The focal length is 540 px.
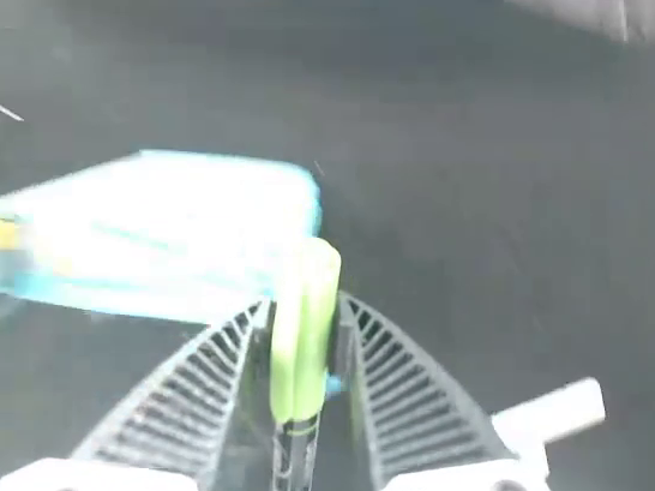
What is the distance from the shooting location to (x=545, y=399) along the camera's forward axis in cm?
34.2

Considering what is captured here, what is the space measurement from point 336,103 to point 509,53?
5.61 inches

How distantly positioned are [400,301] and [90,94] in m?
0.294

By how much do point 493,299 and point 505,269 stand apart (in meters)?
0.023

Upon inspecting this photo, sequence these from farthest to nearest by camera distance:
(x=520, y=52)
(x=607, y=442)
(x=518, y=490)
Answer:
(x=520, y=52)
(x=607, y=442)
(x=518, y=490)

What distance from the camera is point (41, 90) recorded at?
1.441 ft

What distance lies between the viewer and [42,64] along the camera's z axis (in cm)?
44.8

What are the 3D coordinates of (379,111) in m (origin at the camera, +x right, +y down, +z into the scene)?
(0.040, -0.103, 0.415)

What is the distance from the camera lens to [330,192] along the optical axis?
0.395 meters

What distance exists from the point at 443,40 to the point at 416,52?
0.079ft

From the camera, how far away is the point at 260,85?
42.9cm

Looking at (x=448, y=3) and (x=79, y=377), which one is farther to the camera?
(x=448, y=3)

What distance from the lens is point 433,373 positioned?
100 millimetres

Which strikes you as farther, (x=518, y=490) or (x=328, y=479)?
(x=328, y=479)

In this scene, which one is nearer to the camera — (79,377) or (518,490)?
(518,490)

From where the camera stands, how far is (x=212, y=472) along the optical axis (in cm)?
8.1

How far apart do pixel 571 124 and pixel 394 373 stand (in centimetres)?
36.4

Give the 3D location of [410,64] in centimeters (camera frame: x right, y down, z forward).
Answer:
(6.6, -14.4, 42.8)

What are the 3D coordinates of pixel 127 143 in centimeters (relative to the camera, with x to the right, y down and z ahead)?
(-15.3, -7.8, 41.9)

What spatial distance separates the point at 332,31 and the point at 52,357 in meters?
0.320

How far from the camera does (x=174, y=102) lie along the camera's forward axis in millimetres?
429

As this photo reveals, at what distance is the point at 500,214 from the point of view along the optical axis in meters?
0.384

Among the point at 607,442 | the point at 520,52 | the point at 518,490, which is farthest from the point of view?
the point at 520,52
